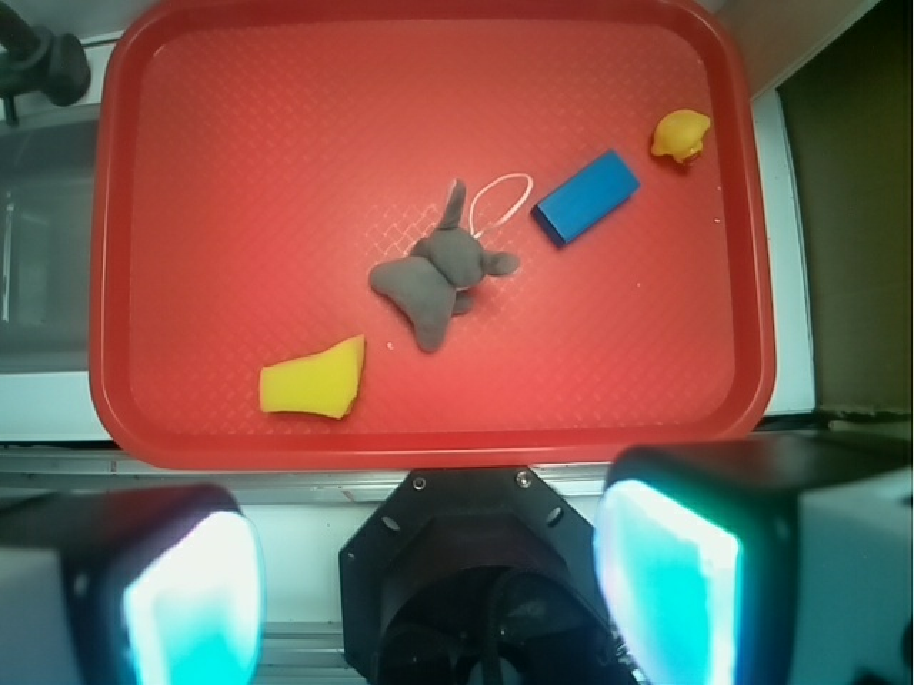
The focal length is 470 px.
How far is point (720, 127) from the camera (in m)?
0.289
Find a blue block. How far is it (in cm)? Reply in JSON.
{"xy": [586, 197], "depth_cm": 27.4}
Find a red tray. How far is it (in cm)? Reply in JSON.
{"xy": [429, 444], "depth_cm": 27.0}
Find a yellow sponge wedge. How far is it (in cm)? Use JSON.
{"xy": [314, 381], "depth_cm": 25.7}
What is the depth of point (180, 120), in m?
0.288
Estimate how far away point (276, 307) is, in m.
0.283
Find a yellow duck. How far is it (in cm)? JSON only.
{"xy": [683, 134], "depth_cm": 26.7}
